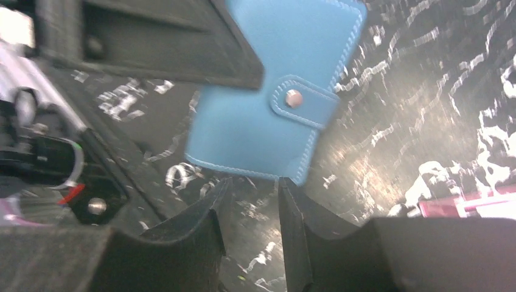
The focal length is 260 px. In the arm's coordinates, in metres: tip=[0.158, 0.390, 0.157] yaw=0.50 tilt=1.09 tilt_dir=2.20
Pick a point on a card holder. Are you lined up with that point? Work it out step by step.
Card holder: at (257, 128)
Spot straight below the gripper: (249, 181)
Error right in the image ≈ 0.010 m
Error up in the image ≈ 0.028 m
Image right, in the arm's axes = (cos(yaw), sin(yaw)) = (cos(0.50), sin(0.50)) = (0.878, 0.479)
Image up, in the arm's axes = (-sin(yaw), cos(yaw)) = (-0.479, 0.878)
Move = error right · image right + error up · image up = 0.010 · (0.878, 0.479) + 0.028 · (-0.479, 0.878) = (-0.005, 0.029) m
Target = tip + move = (0.158, 0.390) + (-0.005, 0.029) = (0.153, 0.419) m
Length of the move = √((-0.005)² + 0.029²) = 0.029 m
Lined up (within 0.02 m)? 0.029 ≥ 0.02, so no
